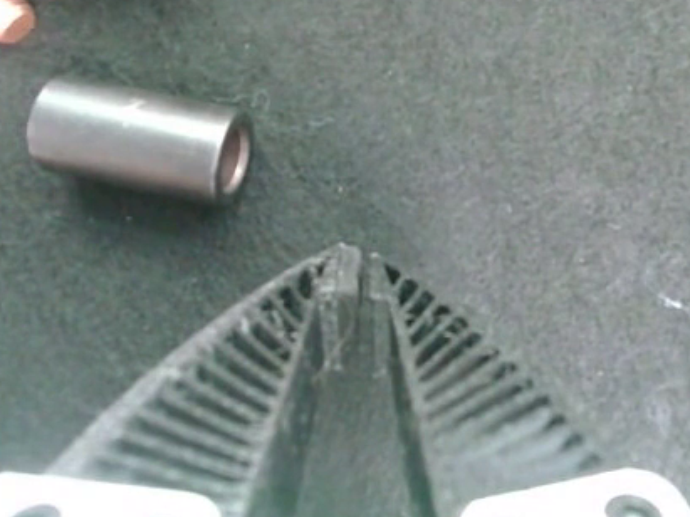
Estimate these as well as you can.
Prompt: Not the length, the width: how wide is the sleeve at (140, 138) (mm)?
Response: about 18 mm

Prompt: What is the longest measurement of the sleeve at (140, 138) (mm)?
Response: about 39 mm

